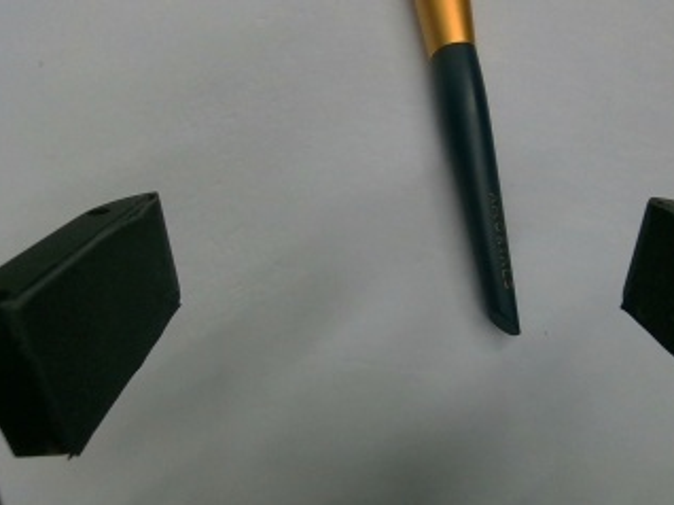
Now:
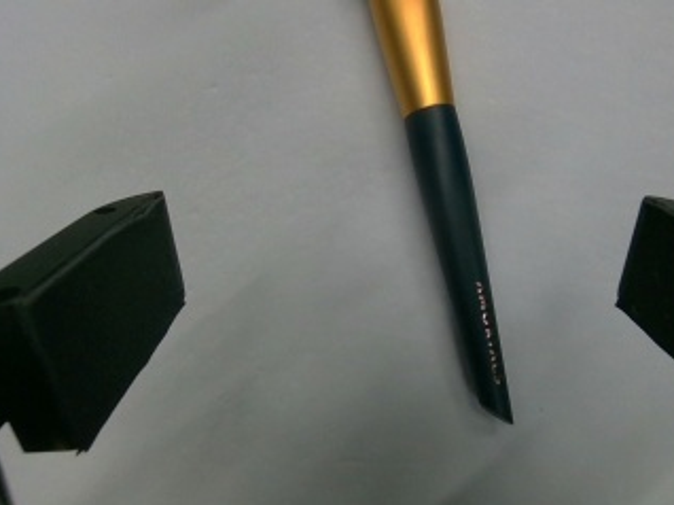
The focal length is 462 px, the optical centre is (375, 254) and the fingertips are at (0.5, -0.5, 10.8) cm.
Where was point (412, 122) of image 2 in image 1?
[437, 60]
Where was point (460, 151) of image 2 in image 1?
[480, 89]
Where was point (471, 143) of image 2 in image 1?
[489, 87]
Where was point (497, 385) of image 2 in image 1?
[505, 289]
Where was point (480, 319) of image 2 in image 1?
[492, 227]
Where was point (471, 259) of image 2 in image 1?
[485, 171]
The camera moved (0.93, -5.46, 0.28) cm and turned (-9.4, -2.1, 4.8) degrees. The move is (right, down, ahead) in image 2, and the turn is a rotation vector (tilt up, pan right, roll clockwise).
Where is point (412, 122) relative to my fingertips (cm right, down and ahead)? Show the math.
Match in image 1: (437, 60)
Lens distortion: small
Corrected for the turn = (437, 60) rotated by (9.4, 2.1, -4.8) degrees = (439, -44)
Disparity in y = -44 - 122 = -166 px
Pixels from centre = -44 - 254 = -298 px
Depth = (focal length × move down - pixels from centre × move ahead) / disparity = (462 × (-5.46) - (-298) × 0.28) / (-166) = (-2522.52 - (-83.44)) / (-166) = -2439.08 / (-166) = 14.7 cm
Right of the camera = (x - centre x) × depth / focal length = (412 - 375) × 14.7 / 462 = 1.2 cm
Down from the camera = (y - centre y) × depth / focal length = (122 - 254) × 14.7 / 462 = -4.2 cm
From the fingertips = (right, down, depth) - fingertips = (1.2, -4.2, 14.7) - (0.5, -0.5, 10.8) = (0.7, -3.7, 3.9) cm
Between the fingers? no
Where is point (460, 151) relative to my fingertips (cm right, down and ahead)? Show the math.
Match in image 1: (480, 89)
Lens distortion: small
Corrected for the turn = (480, 89) rotated by (9.4, 2.1, -4.8) degrees = (488, -15)
Disparity in y = -15 - 151 = -166 px
Pixels from centre = -15 - 254 = -269 px
Depth = (focal length × move down - pixels from centre × move ahead) / disparity = (462 × (-5.46) - (-269) × 0.28) / (-166) = (-2522.52 - (-75.32)) / (-166) = -2447.2 / (-166) = 14.7 cm
Right of the camera = (x - centre x) × depth / focal length = (460 - 375) × 14.7 / 462 = 2.7 cm
Down from the camera = (y - centre y) × depth / focal length = (151 - 254) × 14.7 / 462 = -3.3 cm
From the fingertips = (right, down, depth) - fingertips = (2.7, -3.3, 14.7) - (0.5, -0.5, 10.8) = (2.2, -2.8, 3.9) cm
Between the fingers? no
